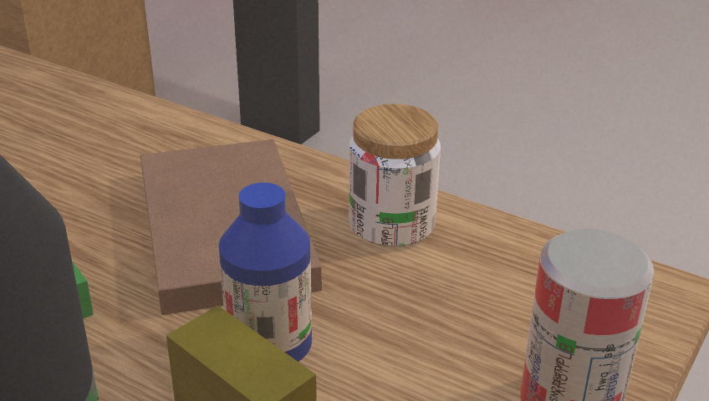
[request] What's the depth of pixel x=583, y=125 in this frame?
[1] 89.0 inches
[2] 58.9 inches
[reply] 1
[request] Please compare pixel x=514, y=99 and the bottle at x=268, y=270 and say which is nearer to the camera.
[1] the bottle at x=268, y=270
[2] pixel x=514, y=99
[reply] 1
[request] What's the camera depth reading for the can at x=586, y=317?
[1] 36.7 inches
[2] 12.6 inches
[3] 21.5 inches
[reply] 3
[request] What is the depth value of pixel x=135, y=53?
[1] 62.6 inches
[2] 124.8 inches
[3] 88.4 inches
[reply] 3
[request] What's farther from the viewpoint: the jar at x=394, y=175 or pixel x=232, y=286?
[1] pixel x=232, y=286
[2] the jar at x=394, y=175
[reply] 2
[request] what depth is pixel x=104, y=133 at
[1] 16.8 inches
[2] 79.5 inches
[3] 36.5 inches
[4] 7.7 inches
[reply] 3
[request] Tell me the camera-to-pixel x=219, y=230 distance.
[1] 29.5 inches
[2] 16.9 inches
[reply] 1
